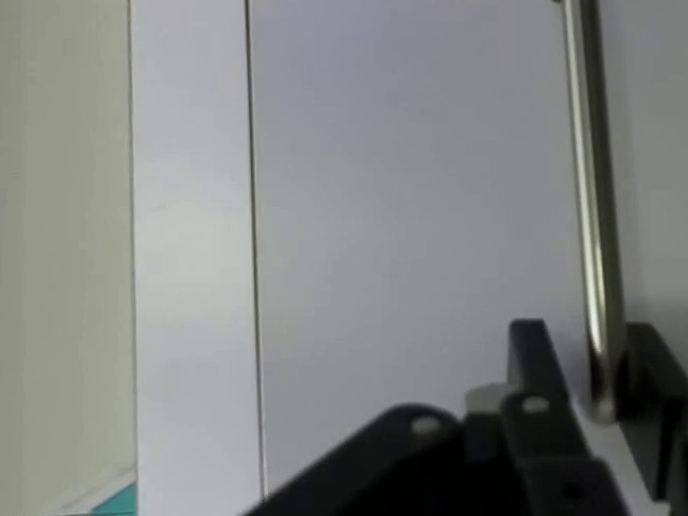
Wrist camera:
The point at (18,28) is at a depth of 924 mm.
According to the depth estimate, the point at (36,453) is 843 mm from the camera.
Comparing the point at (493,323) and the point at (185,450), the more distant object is the point at (185,450).
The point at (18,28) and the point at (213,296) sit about 810 mm from each other.
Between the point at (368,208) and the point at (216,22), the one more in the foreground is the point at (368,208).
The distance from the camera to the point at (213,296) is 231 mm.
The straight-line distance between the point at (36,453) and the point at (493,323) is 784 mm.
